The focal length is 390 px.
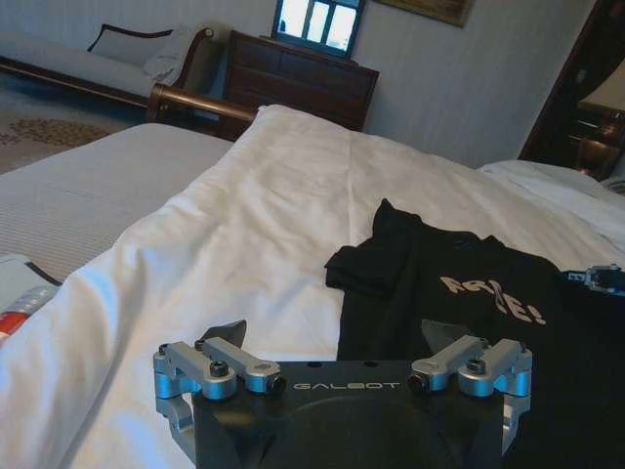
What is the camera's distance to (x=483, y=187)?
4.003 ft

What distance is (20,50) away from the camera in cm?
272.6

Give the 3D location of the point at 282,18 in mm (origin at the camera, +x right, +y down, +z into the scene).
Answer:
(-268, -1852, 3199)

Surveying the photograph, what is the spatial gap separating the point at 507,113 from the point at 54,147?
3.570 meters

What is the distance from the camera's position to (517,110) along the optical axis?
3.489m

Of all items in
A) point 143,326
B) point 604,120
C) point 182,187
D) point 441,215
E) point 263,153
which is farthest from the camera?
point 604,120

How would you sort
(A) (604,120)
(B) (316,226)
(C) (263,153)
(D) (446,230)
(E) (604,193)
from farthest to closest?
(A) (604,120) > (E) (604,193) > (C) (263,153) > (D) (446,230) > (B) (316,226)

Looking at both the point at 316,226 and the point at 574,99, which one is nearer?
the point at 316,226

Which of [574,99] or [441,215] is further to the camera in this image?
[574,99]

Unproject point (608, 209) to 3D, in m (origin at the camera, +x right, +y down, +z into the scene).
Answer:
(0.868, -0.090, 1.132)

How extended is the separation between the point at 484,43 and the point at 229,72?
215.9 cm

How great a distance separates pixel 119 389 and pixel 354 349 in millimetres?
204

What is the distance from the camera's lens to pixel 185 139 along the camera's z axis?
149.8 cm

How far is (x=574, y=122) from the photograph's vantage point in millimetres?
3314

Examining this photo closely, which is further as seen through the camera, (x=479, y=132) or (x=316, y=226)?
(x=479, y=132)

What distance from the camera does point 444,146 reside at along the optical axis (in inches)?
143.26

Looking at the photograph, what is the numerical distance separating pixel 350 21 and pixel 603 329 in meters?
3.281

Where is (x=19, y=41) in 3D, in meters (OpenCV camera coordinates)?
(-2.150, -1.445, 2.788)

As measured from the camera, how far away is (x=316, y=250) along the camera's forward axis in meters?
0.543

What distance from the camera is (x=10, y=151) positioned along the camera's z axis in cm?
205.7

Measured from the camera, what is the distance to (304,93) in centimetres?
301.3

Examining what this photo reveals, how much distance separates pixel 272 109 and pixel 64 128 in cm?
184.5

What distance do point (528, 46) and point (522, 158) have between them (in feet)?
3.110
